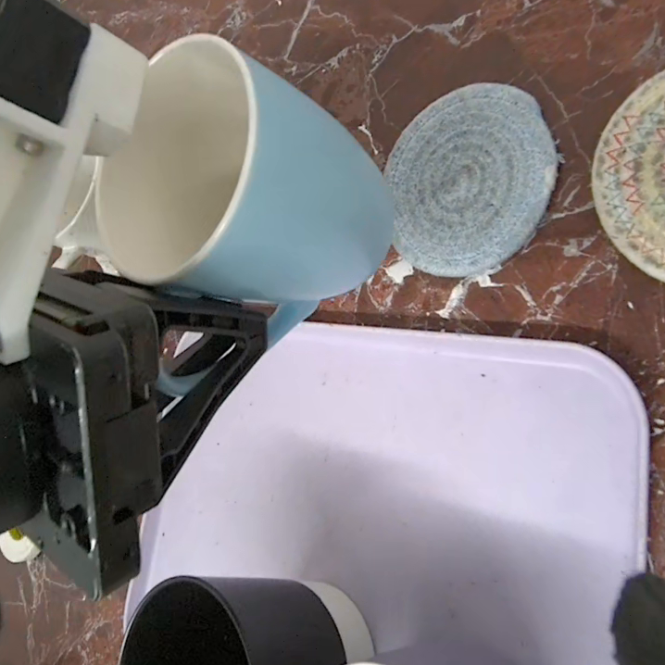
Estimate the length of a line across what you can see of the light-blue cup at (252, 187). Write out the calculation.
True size ≈ 7.3 cm
Edges: (197, 294), (302, 93)
Size in pixels = √((302 - 197)² + (294 - 93)²) = 227 px
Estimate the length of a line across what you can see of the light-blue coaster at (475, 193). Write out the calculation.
True size ≈ 10.9 cm
Edges: (461, 87), (487, 274)
Size in pixels = √((487 - 461)² + (274 - 87)²) = 189 px
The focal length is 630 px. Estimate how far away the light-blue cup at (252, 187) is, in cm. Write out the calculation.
Distance from the camera = focal length · true size / size in pixels = 630 · 7.3 / 227 = 20.3 cm
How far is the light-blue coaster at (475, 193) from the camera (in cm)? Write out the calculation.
Distance from the camera = focal length · true size / size in pixels = 630 · 10.9 / 189 = 36.3 cm
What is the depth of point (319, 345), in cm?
39.4
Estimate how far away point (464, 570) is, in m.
0.303
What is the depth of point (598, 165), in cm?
31.0
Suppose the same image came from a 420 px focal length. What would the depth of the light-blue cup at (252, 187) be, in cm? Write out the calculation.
Distance from the camera = focal length · true size / size in pixels = 420 · 7.3 / 227 = 13.5 cm
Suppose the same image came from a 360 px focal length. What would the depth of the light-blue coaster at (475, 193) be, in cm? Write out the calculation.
Distance from the camera = focal length · true size / size in pixels = 360 · 10.9 / 189 = 20.8 cm
